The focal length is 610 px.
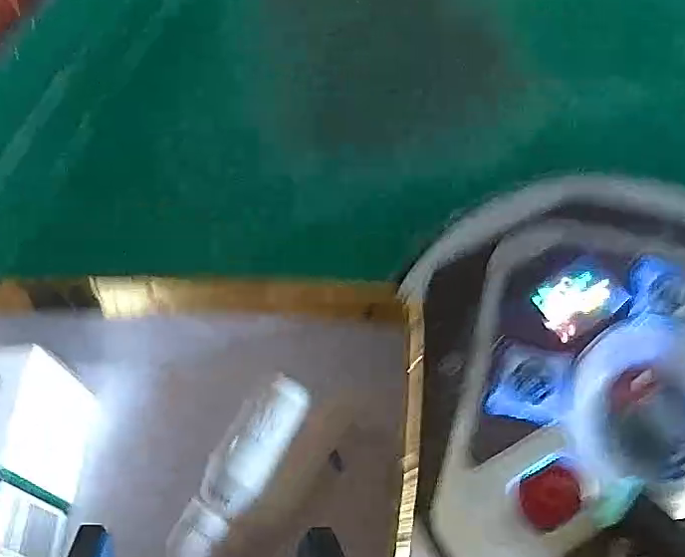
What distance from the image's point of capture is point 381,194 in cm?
23.4

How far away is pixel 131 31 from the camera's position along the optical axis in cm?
36.2

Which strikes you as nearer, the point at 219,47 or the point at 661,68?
the point at 661,68

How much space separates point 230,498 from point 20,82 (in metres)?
0.33

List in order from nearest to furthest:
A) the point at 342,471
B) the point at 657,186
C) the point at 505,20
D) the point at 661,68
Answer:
1. the point at 342,471
2. the point at 657,186
3. the point at 661,68
4. the point at 505,20

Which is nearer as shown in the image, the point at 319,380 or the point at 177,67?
the point at 319,380

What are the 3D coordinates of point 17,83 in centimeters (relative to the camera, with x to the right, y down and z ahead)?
(-20.6, -14.0, 35.4)

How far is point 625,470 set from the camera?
157 millimetres

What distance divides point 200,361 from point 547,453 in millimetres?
113

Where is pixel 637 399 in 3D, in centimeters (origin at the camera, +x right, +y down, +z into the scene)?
(9.2, 3.2, 17.0)

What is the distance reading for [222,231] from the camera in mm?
234

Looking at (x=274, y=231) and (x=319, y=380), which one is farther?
(x=274, y=231)

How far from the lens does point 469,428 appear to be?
17.2 centimetres

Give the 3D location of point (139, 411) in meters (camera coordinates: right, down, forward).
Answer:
(-0.065, 0.043, 0.187)

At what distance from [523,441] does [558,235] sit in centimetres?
7.9

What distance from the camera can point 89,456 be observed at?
180 mm

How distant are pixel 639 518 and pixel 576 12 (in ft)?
0.88

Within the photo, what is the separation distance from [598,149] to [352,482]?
0.17m

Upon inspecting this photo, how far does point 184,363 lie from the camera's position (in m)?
0.20

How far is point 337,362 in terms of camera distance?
0.19m

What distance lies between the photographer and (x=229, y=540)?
15.8 centimetres

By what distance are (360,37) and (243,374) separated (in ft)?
0.65

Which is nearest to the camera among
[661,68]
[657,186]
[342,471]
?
[342,471]
